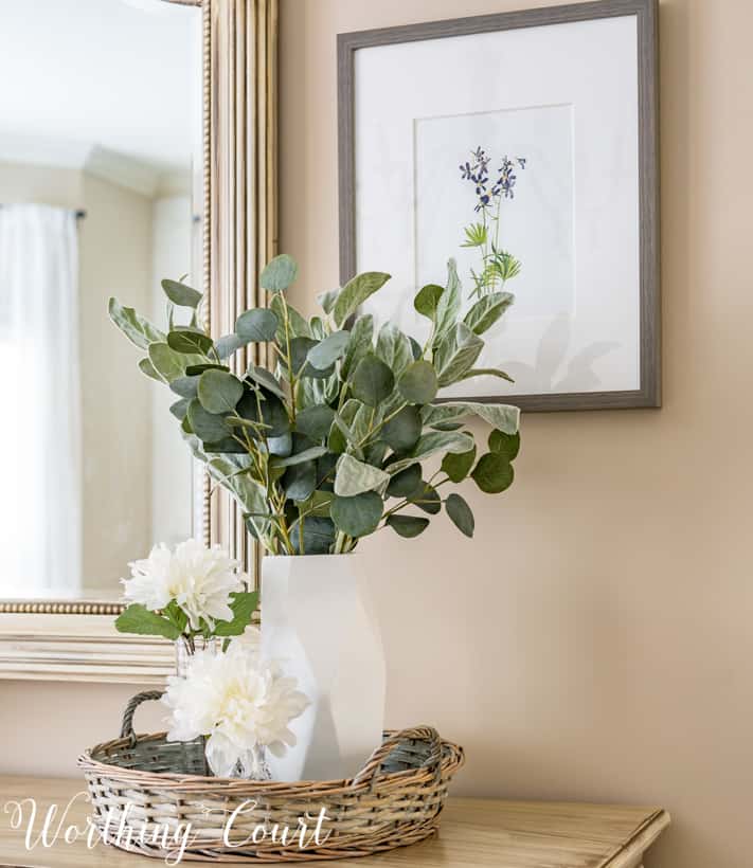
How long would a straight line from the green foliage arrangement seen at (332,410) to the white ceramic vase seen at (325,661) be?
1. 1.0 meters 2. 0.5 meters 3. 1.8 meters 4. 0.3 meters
4. 0.3 meters
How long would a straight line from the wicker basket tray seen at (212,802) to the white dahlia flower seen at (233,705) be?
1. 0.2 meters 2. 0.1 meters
2. 0.1 meters
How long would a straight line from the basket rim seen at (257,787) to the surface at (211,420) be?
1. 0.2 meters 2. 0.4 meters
2. 0.4 meters
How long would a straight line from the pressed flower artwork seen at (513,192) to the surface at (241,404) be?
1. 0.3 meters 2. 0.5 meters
2. 0.5 meters
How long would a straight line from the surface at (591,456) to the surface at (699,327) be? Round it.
0.2 meters.
